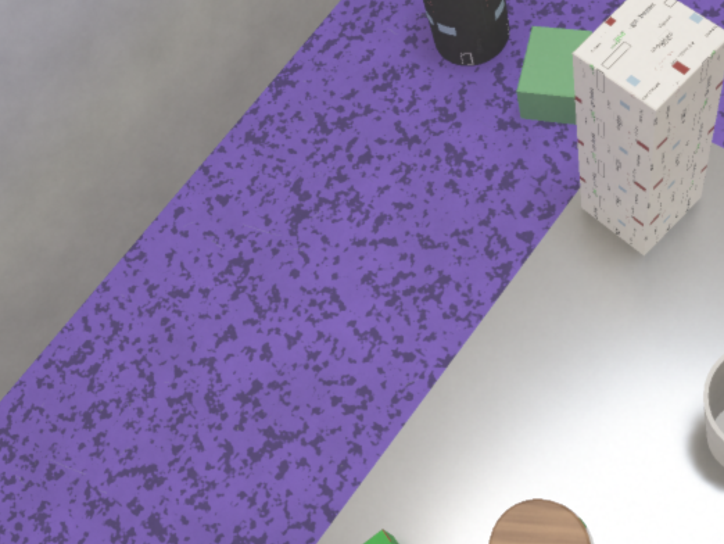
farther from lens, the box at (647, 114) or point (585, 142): Point (585, 142)
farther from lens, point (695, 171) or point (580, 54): Point (695, 171)
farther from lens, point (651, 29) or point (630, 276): Point (630, 276)
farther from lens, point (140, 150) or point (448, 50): Point (140, 150)
